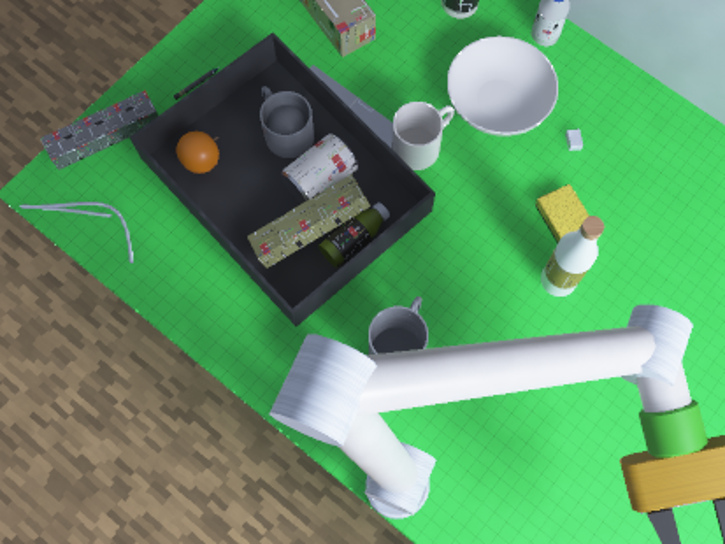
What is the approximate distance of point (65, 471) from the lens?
205.8cm

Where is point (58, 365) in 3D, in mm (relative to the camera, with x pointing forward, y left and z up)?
(2143, 748, -232)

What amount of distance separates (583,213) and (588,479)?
1.415 feet

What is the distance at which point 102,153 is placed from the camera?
4.815 ft

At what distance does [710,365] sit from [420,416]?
0.473 meters

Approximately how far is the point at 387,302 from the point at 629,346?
20.50 inches

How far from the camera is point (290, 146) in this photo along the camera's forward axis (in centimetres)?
142.0

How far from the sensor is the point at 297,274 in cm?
139.0

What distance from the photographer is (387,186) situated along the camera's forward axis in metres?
1.441

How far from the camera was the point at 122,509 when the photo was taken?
202.7cm

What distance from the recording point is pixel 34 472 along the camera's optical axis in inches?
81.00

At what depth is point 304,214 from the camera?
1358 millimetres

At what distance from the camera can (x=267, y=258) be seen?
1363 millimetres

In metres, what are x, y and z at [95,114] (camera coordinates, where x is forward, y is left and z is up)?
(1.448, 0.444, 0.262)

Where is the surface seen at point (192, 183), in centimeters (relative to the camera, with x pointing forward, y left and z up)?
(144.5, 28.4, 14.8)

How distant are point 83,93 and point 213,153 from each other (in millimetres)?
1159

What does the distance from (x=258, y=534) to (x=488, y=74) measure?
118.2 centimetres
